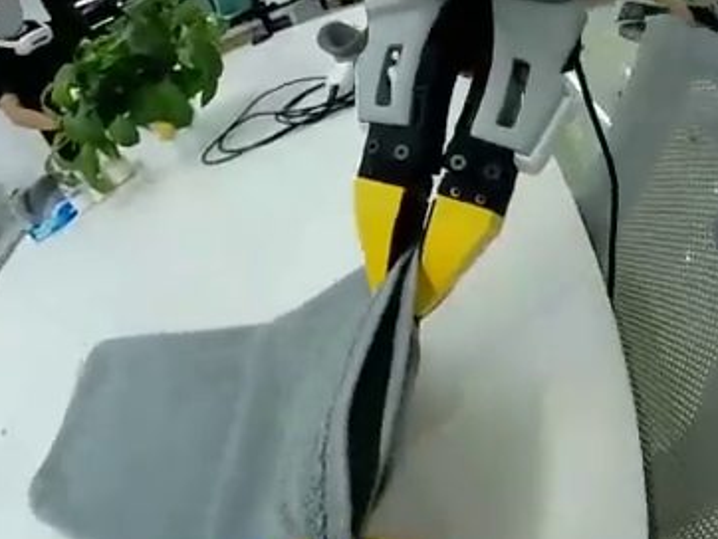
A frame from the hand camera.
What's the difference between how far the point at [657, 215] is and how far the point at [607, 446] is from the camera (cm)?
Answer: The point at [657, 215] is farther by 4.5 cm.
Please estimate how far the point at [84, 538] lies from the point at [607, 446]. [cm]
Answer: Somewhere around 35.0 cm.
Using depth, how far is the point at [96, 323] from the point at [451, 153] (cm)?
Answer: Roughly 42.3 cm in a straight line.
